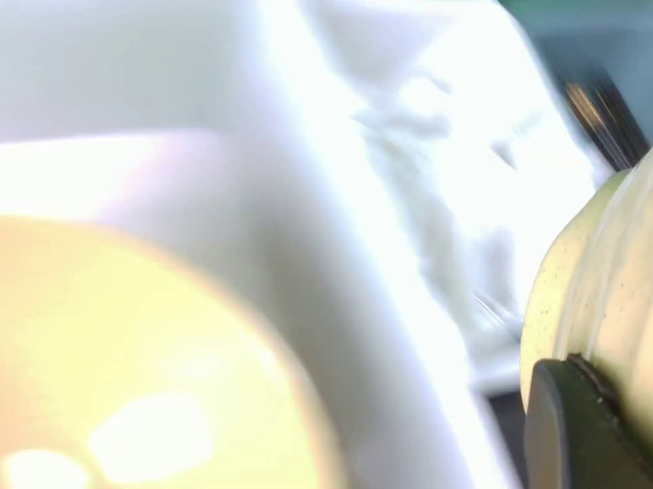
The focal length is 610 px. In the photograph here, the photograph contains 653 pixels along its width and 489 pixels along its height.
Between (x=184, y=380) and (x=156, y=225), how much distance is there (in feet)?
0.71

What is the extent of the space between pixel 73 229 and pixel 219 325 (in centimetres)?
7.2

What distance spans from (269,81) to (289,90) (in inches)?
0.68

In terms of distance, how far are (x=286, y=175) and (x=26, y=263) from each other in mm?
253

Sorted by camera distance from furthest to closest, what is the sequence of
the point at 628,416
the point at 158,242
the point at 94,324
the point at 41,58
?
the point at 158,242, the point at 41,58, the point at 94,324, the point at 628,416

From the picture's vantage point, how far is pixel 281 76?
1.437 feet

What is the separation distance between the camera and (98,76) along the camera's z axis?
409 millimetres

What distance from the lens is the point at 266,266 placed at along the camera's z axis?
1.619 feet

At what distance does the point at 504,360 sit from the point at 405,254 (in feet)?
0.40

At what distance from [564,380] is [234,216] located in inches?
16.39

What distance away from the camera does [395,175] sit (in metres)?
0.52

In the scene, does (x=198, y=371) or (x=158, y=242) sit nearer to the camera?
(x=198, y=371)

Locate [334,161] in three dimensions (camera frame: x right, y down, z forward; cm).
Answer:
(0.5, -5.6, 42.0)

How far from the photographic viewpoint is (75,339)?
0.28 meters

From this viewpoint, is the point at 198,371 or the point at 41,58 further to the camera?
the point at 41,58

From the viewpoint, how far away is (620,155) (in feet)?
2.27

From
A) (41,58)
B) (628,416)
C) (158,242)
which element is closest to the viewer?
(628,416)

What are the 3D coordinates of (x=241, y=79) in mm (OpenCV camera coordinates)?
(-61, -120, 451)

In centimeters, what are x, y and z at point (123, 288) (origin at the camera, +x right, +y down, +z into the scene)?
(-8.7, 1.9, 27.0)

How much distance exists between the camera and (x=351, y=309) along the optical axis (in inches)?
16.98

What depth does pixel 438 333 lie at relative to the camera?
1.170 ft

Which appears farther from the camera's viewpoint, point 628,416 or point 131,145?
point 131,145

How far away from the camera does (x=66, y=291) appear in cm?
26.6
